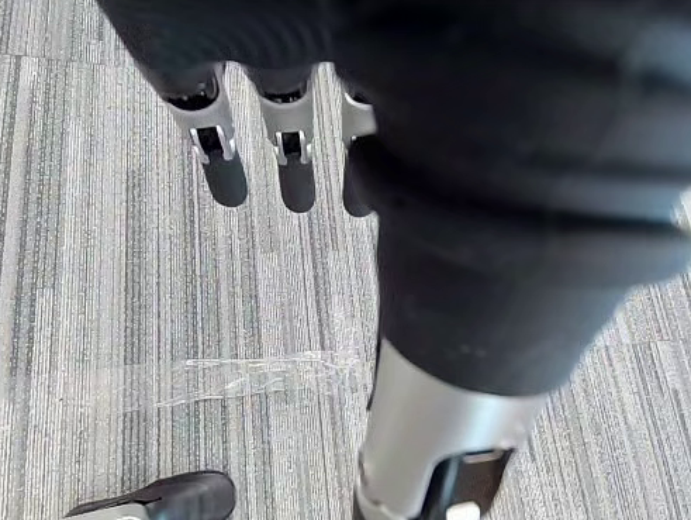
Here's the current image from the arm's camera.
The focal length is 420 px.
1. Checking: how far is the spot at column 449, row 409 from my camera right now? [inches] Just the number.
2.2
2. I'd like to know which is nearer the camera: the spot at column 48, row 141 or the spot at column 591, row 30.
spot at column 591, row 30
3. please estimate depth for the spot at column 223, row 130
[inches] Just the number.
5.7
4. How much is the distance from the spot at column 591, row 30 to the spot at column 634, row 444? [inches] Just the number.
34.9
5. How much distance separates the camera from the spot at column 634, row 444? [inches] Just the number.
28.0
